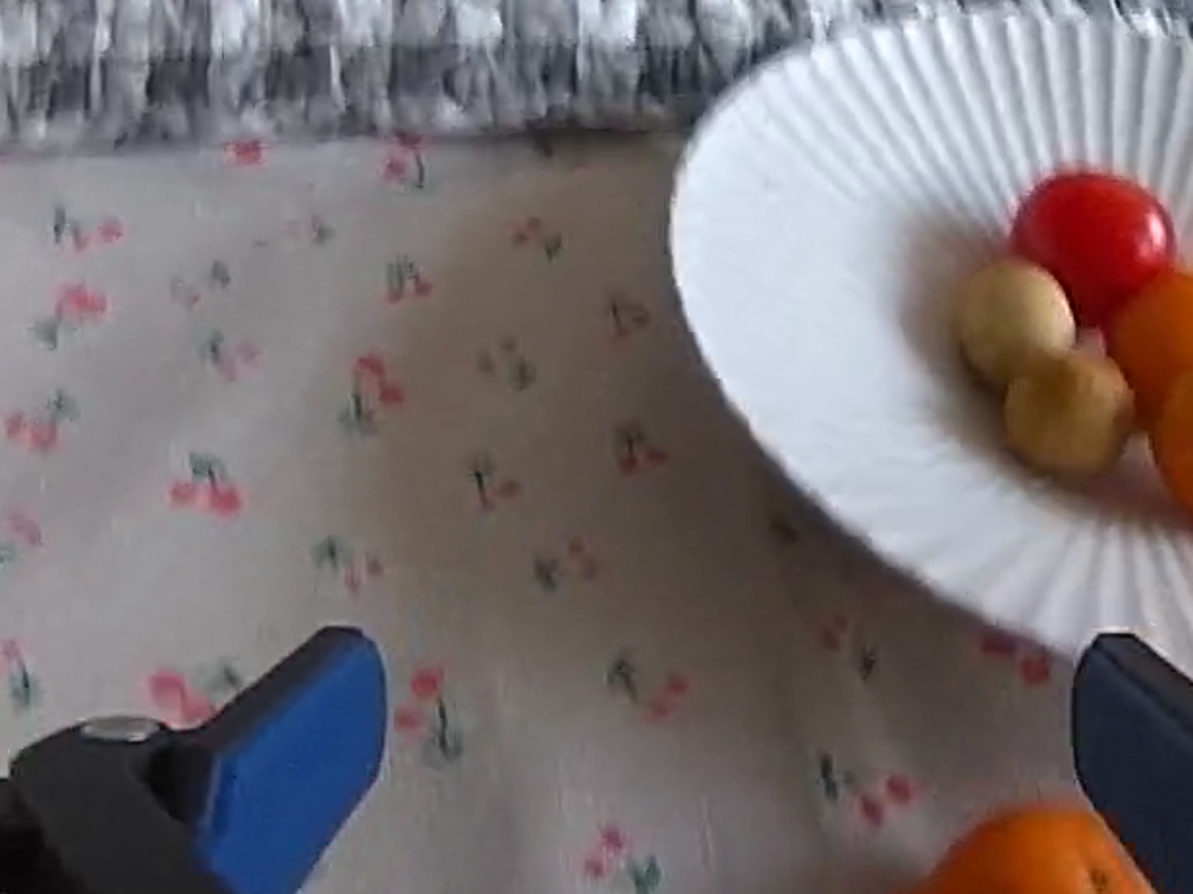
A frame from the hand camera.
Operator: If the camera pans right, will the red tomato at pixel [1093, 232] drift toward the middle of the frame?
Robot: Yes.
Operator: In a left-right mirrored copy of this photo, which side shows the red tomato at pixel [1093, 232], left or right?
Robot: Left.
